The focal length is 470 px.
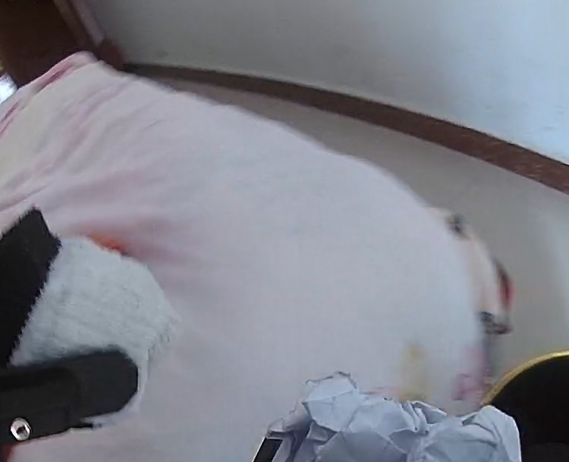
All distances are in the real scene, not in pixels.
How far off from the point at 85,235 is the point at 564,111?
801 millimetres

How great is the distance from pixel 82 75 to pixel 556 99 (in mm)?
798

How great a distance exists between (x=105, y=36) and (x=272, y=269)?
2673 mm

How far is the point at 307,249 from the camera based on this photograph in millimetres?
254

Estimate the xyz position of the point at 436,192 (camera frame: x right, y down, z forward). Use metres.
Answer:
(0.323, -0.089, 0.969)

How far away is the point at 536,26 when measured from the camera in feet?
2.194

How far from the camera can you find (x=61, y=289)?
112 millimetres

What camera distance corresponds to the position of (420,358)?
0.242 meters

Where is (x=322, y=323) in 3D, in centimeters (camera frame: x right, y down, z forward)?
(1.9, 4.6, 23.1)

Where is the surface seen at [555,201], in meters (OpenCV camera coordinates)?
(0.543, -0.080, 0.838)

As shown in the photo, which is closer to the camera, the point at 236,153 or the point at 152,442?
the point at 152,442

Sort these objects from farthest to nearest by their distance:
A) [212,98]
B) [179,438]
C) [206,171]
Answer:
[212,98] → [206,171] → [179,438]

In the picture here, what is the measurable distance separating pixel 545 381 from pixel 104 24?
267.1 centimetres

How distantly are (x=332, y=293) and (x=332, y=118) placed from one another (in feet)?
3.720

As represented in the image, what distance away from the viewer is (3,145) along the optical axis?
73.7 cm

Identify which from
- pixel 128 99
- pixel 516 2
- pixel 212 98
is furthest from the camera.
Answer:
pixel 212 98

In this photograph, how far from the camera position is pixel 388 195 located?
282 mm

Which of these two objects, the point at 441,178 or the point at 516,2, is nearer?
the point at 516,2

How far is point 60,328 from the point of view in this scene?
0.361 ft

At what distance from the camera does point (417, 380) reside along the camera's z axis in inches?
9.41

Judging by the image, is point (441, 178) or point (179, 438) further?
point (441, 178)

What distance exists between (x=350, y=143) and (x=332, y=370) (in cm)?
103.4

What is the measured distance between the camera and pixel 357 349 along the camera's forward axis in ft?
0.751
